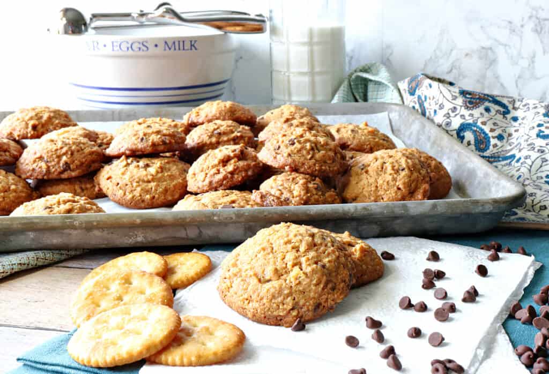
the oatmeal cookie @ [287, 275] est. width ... 6 cm
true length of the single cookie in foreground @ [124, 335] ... 5 cm
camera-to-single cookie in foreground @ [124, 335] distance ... 36 cm
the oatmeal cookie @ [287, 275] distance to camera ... 39 cm
